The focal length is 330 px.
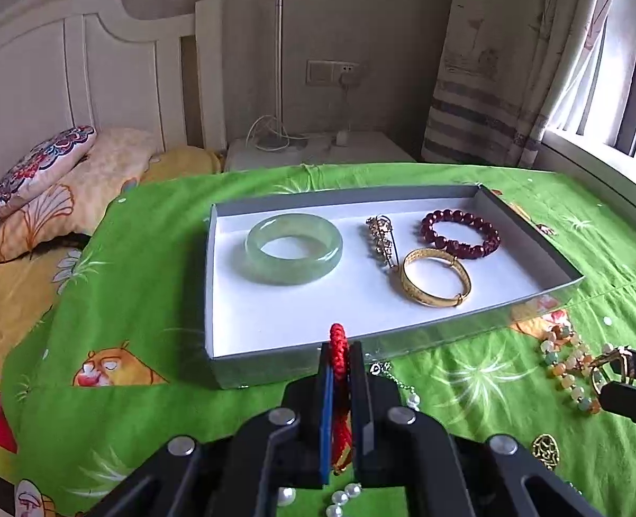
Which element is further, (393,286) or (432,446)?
(393,286)

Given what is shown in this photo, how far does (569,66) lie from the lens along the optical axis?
1.380ft

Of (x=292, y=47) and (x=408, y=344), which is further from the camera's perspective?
(x=292, y=47)

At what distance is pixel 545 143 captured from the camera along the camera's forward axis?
1.918ft

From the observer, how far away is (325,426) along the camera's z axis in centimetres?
7.9

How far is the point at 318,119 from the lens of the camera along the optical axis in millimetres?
1013

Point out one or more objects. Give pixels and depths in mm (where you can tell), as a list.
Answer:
- gold brooch (382, 239): 280 mm
- gold bangle (435, 278)
- dark red bead bracelet (460, 233)
- pastel bead necklace (569, 364)
- gold pendant (547, 449): 130 mm
- grey tray (534, 237): 265 mm

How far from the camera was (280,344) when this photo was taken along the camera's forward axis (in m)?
0.200

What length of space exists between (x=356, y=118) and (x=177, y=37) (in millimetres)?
649

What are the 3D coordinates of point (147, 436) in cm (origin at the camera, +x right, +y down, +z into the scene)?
(-9.9, 9.8, 14.6)

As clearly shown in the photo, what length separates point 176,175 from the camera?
2.523 ft

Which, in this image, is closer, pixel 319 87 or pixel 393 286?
pixel 393 286

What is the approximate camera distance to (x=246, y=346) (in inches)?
7.78

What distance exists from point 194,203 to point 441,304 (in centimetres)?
27.7

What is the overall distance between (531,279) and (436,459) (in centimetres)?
26.0

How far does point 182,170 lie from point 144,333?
0.694 m

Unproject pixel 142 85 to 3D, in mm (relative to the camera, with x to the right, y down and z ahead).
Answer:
(-541, -526, 787)

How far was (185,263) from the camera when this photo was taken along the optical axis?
10.35 inches
